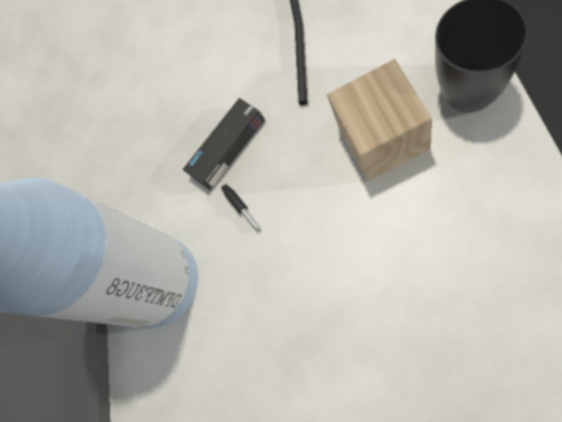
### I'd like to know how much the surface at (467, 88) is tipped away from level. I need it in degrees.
About 88°

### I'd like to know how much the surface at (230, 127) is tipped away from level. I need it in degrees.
About 0°

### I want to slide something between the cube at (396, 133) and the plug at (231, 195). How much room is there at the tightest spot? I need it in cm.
About 8 centimetres

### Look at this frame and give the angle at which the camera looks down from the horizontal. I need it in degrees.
About 68°

